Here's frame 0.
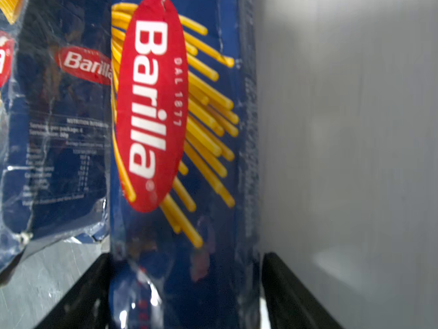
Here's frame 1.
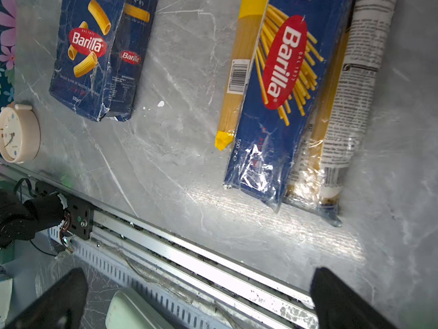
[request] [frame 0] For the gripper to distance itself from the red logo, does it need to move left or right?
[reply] Right
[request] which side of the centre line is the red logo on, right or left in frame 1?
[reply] Right
